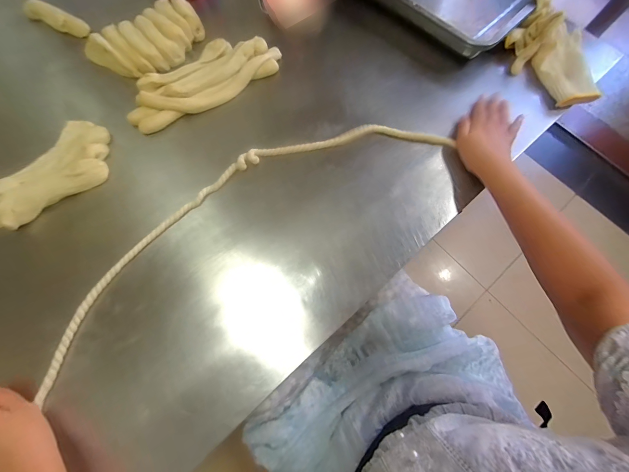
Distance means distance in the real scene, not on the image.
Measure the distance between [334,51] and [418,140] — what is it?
0.240m

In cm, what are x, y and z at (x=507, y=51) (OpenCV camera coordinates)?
(37.5, -35.8, 57.0)

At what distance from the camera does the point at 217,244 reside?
420 millimetres

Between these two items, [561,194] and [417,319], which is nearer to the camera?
[417,319]

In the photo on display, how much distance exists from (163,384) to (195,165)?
31.9cm

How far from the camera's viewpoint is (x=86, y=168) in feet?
1.467

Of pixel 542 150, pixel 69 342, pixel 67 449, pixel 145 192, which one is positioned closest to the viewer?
pixel 67 449

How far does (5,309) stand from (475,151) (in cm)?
118.9

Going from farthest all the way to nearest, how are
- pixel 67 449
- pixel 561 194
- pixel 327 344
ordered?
pixel 561 194
pixel 327 344
pixel 67 449

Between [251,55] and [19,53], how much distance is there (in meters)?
0.461

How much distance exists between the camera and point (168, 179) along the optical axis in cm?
46.4

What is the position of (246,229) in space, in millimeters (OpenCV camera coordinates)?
(-100, -9, 429)

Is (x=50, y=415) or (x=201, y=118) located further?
(x=201, y=118)

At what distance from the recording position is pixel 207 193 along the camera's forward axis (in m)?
0.440

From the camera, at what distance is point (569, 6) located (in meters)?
1.837

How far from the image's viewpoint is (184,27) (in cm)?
53.4

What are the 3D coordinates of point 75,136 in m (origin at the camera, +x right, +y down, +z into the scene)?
(-0.377, -0.157, 0.463)

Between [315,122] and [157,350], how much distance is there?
1.374ft

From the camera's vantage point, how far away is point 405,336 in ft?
1.624

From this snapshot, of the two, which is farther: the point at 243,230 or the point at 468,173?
the point at 468,173

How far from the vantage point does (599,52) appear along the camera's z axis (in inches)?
22.81

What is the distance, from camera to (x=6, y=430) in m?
0.304

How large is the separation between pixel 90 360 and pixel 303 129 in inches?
17.71
